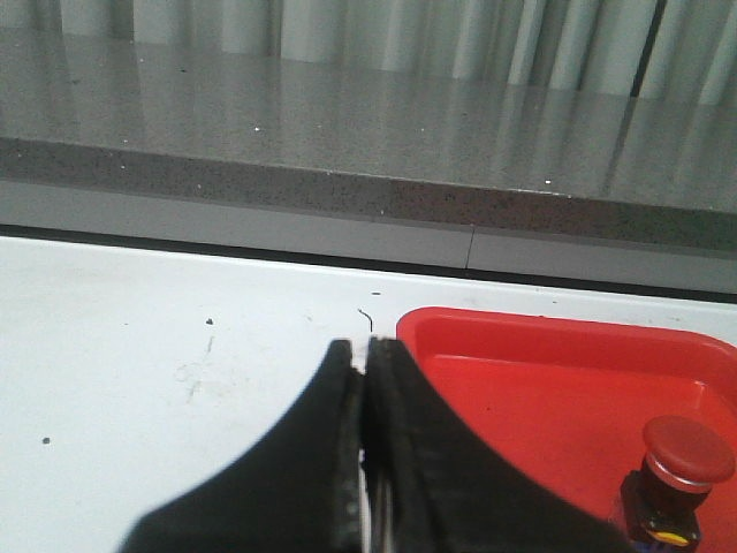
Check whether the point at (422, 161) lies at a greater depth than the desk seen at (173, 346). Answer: Yep
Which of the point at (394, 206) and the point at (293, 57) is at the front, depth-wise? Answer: The point at (394, 206)
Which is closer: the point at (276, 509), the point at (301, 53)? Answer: The point at (276, 509)
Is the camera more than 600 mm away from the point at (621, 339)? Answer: Nope
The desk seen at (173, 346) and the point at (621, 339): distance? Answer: Roughly 331 mm
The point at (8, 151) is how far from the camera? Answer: Roughly 504 mm
